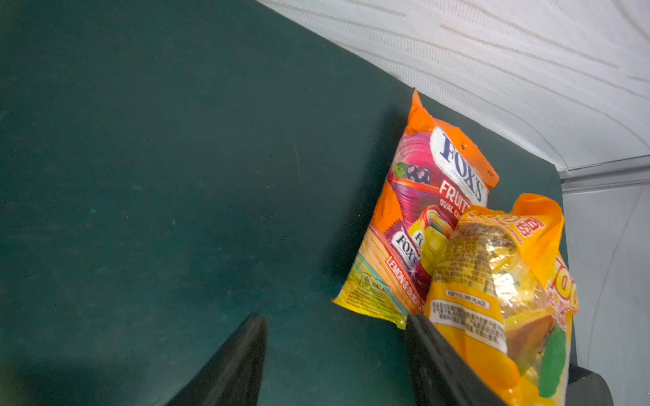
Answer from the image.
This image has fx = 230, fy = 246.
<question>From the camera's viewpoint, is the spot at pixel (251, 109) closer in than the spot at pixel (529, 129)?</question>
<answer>Yes</answer>
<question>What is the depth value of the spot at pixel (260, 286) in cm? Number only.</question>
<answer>13.6</answer>
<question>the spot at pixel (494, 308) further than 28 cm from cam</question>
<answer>No</answer>
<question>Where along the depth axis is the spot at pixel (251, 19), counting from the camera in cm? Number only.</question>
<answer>15.5</answer>
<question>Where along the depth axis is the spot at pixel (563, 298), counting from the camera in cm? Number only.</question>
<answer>16.5</answer>
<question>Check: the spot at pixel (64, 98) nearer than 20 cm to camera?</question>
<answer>Yes</answer>
